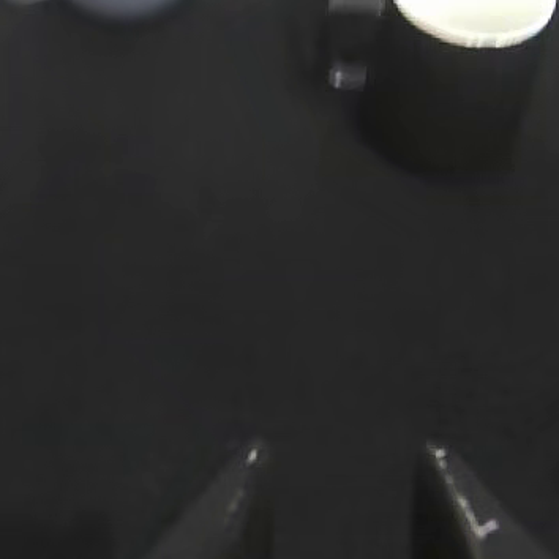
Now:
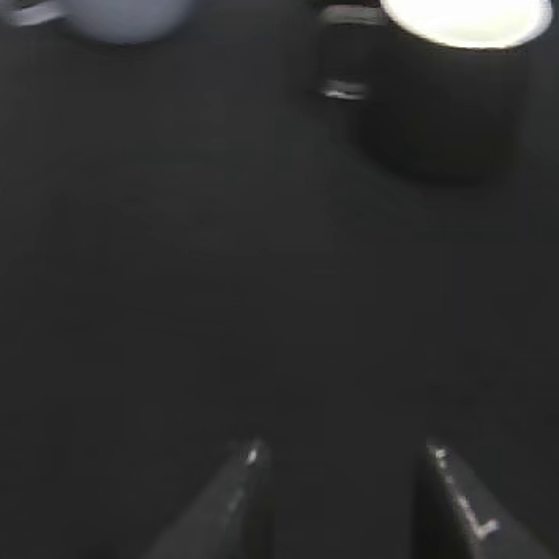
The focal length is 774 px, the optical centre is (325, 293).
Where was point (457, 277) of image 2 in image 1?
[456, 276]
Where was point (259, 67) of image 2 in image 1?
[261, 48]
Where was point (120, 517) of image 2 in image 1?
[113, 518]
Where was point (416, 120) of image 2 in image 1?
[419, 113]
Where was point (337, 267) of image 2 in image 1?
[335, 263]
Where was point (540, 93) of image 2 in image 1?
[547, 83]
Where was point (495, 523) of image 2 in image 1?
on the gripper
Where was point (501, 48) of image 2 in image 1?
[509, 43]
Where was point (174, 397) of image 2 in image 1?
[168, 395]
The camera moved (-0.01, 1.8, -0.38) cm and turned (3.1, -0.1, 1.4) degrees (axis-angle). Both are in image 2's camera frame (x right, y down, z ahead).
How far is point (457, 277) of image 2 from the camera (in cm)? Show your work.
In image 1: (456, 276)
Lens distortion: small
Without the rotation = (456, 276) rotated by (-3.1, 0.1, -1.4) degrees = (457, 315)
Disparity in y = 315 - 277 = 38 px
Pixels from centre = 315 - 293 = 22 px
Depth = (focal length · move down - pixels from centre · move ahead) / disparity = (774 · 1.8 - 22 · (-0.38)) / 38 = (1393.2 - (-8.36)) / 38 = 1401.56 / 38 = 36.9 cm
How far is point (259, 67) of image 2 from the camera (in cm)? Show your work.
In image 1: (261, 48)
Lens distortion: small
Without the rotation = (261, 48) rotated by (-3.1, 0.1, -1.4) degrees = (258, 95)
Disparity in y = 95 - 67 = 28 px
Pixels from centre = 95 - 293 = -198 px
Depth = (focal length · move down - pixels from centre · move ahead) / disparity = (774 · 1.8 - (-198) · (-0.38)) / 28 = (1393.2 - 75.24) / 28 = 1317.96 / 28 = 47.1 cm
